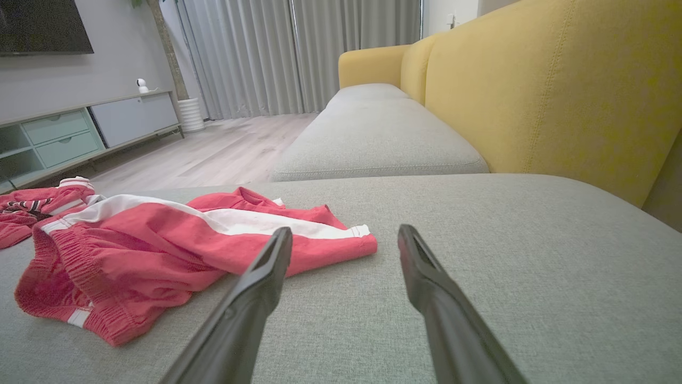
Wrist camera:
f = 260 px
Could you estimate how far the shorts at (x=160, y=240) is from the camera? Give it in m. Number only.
0.22
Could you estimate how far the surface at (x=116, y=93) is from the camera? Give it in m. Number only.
2.45
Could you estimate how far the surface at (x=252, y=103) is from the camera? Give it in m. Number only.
3.71
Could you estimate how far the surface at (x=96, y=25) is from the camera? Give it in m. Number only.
2.21
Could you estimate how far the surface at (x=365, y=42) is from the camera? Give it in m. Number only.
3.25
